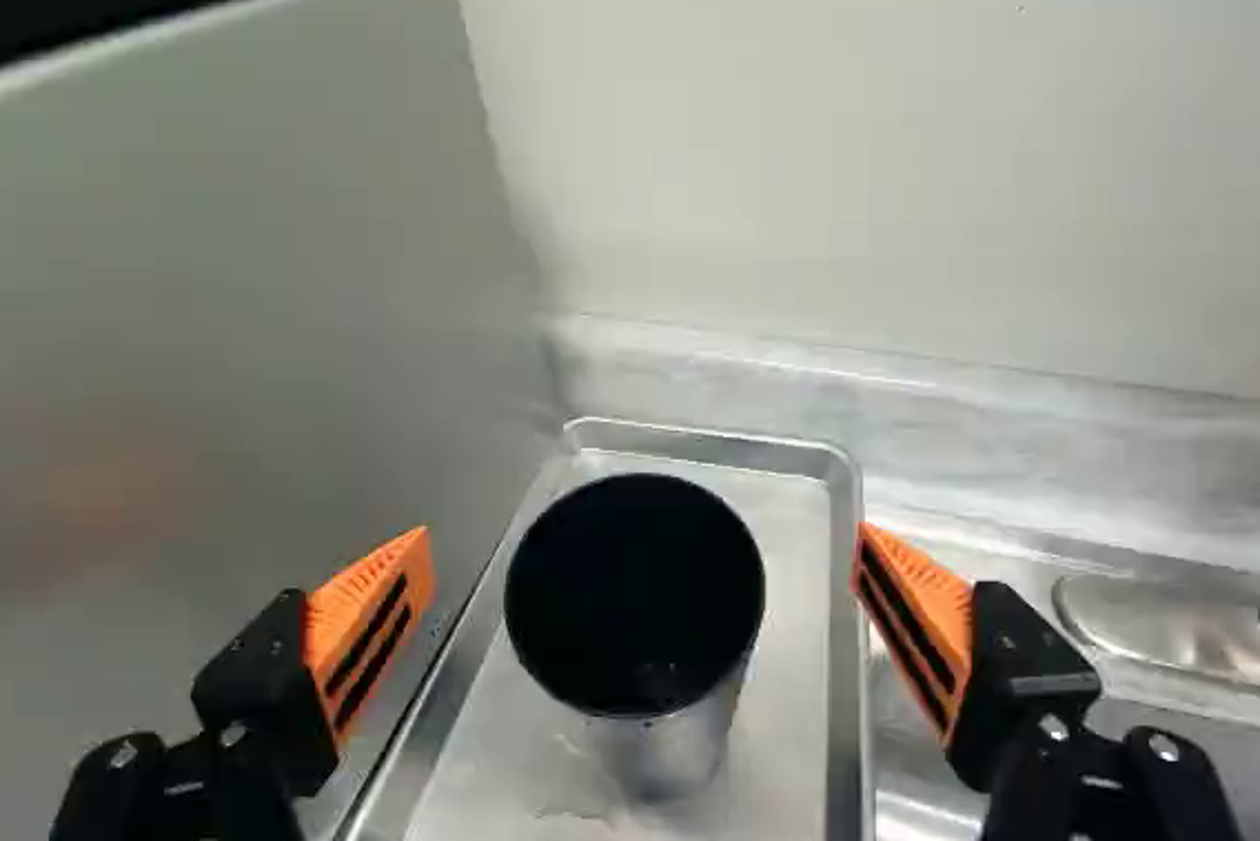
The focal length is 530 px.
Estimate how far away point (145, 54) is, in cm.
12.9
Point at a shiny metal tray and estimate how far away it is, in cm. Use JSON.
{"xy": [486, 824], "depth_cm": 26.8}
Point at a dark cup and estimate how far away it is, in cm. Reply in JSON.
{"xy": [633, 595], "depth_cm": 25.5}
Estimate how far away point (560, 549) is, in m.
0.207
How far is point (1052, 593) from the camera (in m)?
0.333
